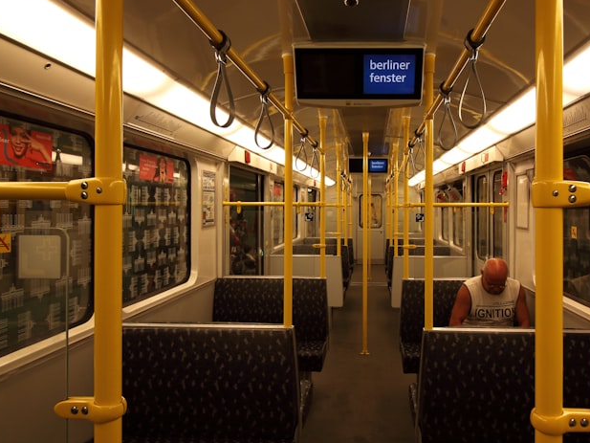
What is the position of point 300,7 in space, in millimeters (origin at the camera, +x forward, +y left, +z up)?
(2313, -41, 1185)

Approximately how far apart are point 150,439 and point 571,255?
11.2 ft

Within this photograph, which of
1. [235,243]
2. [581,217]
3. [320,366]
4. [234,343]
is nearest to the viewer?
[234,343]

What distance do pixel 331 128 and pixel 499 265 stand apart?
147 inches

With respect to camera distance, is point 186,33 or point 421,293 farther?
point 421,293

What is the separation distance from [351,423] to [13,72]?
321 centimetres

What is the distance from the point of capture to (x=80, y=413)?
1.08 m

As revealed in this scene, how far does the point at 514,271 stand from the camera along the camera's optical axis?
4.43 m

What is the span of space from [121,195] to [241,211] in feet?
17.6

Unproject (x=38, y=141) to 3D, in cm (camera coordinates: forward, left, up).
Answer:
(270, 145, 47)

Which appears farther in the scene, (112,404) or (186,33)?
(186,33)

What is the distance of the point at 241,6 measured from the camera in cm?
234

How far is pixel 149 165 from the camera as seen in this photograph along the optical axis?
4.02m

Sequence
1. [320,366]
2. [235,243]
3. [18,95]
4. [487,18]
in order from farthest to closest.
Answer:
[235,243] > [320,366] > [18,95] > [487,18]

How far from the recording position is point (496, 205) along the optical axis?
13.0 ft

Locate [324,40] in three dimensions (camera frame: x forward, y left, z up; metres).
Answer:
(2.78, -0.21, 1.21)

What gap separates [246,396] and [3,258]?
4.69 feet

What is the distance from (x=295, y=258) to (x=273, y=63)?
3369mm

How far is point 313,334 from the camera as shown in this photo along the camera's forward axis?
13.6 feet

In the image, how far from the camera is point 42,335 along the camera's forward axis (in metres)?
2.58

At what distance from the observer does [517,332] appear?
7.50 feet

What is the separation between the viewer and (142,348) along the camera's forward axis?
263 centimetres

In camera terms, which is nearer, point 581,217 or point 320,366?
point 581,217
